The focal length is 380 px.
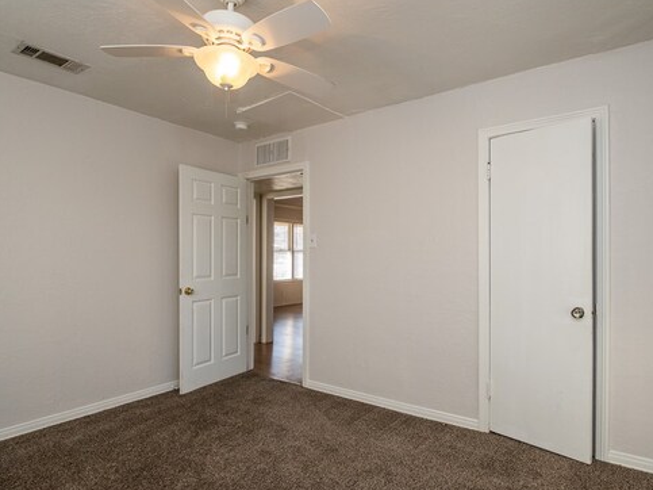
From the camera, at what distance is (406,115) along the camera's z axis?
3161mm

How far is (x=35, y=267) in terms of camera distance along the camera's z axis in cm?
291

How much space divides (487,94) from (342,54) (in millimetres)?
1129

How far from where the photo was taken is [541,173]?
2.48 meters

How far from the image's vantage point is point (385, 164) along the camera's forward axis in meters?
3.28

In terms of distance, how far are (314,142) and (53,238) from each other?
2.30 m

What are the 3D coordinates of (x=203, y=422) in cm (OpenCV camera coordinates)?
(-93, 136, 292)

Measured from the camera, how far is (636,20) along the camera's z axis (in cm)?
200

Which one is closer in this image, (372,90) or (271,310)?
(372,90)

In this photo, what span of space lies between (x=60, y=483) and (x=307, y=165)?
2.96 metres

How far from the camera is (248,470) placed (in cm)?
224

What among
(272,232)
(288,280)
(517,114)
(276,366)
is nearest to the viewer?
(517,114)

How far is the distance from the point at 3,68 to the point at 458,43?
3.02 m

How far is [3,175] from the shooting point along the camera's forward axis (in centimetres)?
278

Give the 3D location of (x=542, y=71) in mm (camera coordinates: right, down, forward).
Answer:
(1460, -1167, 2539)

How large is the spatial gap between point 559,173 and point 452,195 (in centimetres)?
73

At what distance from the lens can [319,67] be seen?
2.58 meters

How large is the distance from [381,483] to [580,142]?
7.74 feet

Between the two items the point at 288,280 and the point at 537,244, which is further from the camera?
the point at 288,280

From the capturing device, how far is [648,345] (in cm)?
215

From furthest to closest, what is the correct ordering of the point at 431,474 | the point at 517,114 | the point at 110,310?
the point at 110,310 > the point at 517,114 > the point at 431,474

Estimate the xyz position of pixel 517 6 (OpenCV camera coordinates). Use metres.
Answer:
(0.97, -1.21, 1.92)

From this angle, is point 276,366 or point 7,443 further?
point 276,366
